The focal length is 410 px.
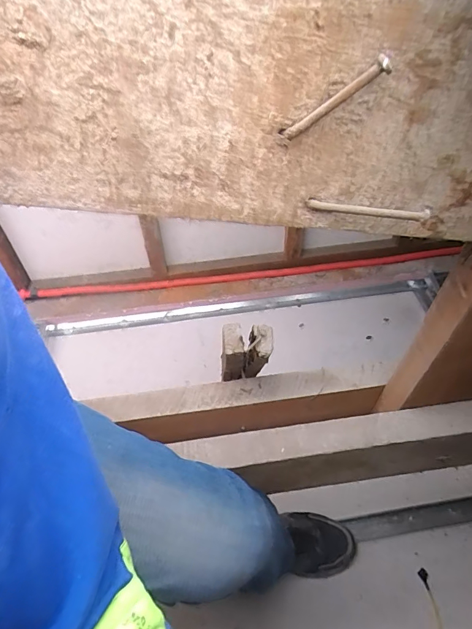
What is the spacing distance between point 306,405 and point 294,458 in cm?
9.9

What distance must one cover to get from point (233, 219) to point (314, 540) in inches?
28.66

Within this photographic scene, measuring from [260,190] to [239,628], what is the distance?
0.849 metres

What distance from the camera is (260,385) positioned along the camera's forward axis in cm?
57.7

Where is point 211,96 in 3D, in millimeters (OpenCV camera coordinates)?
(-12, -112, 212)

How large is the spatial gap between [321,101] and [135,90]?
97 millimetres

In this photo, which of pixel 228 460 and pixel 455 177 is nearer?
pixel 455 177

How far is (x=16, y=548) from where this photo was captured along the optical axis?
17.5 centimetres

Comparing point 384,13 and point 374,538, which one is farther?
point 374,538

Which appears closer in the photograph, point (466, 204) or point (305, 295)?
point (466, 204)

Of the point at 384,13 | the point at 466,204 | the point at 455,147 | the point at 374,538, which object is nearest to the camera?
the point at 384,13

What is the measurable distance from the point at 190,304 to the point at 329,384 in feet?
2.641

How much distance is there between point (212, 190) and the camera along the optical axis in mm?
252

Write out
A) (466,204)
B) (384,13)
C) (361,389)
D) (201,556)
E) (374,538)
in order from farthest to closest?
(374,538)
(361,389)
(201,556)
(466,204)
(384,13)

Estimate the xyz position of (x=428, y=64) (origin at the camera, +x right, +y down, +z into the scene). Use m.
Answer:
(0.102, -0.132, 0.216)

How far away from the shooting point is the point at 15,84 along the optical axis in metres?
0.196

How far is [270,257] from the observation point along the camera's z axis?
136.2 centimetres

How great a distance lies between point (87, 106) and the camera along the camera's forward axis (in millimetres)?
207

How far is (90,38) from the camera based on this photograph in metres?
0.187

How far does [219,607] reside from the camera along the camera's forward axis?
0.795 m

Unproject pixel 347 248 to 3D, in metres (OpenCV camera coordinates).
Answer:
(0.372, -0.219, 1.365)

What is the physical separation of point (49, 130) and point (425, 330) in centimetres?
40.9

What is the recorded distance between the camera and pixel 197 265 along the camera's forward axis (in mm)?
1336
